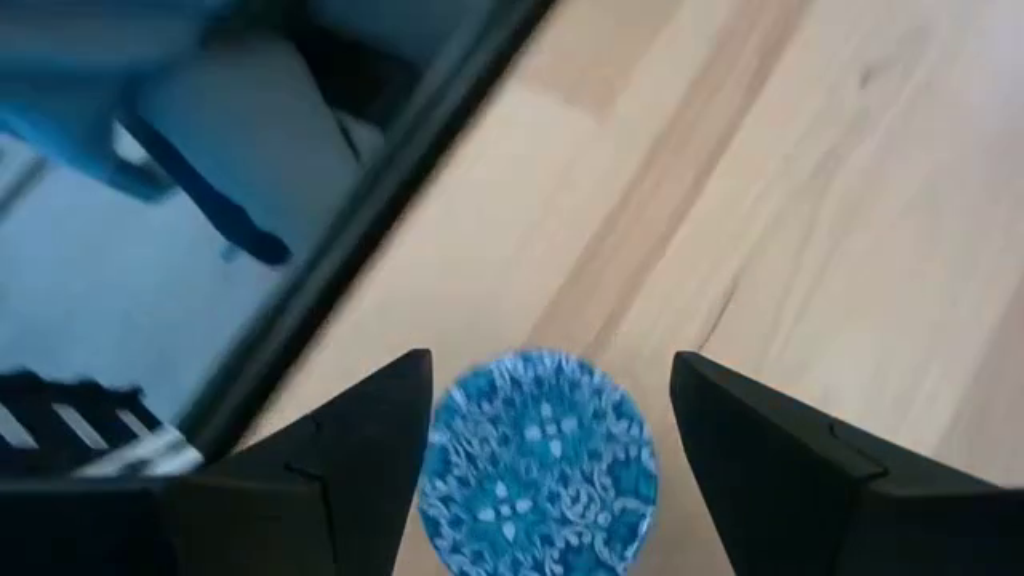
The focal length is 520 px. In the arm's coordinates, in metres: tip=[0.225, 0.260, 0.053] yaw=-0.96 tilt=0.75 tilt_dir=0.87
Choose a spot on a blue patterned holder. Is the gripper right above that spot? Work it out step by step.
Blue patterned holder: at (538, 480)
Spot straight below the gripper: (573, 390)
Offset right in the picture ≈ -0.009 m
Offset up in the picture ≈ -0.021 m
Picture right, in the arm's axes = (cos(yaw), sin(yaw)) = (cos(-0.96), sin(-0.96)) = (0.574, -0.819)
Picture up, in the arm's axes = (-sin(yaw), cos(yaw)) = (0.819, 0.574)
Move = offset right * picture right + offset up * picture up = -0.009 * (0.574, -0.819) + (-0.021) * (0.819, 0.574) = (-0.022, -0.005) m
Target = tip + move = (0.225, 0.260) + (-0.022, -0.005) = (0.203, 0.255) m
Distance to move = sqrt((-0.022)^2 + (-0.005)^2) = 0.023 m
Lined up (within 0.02 m)? 0.023 >= 0.02, so no
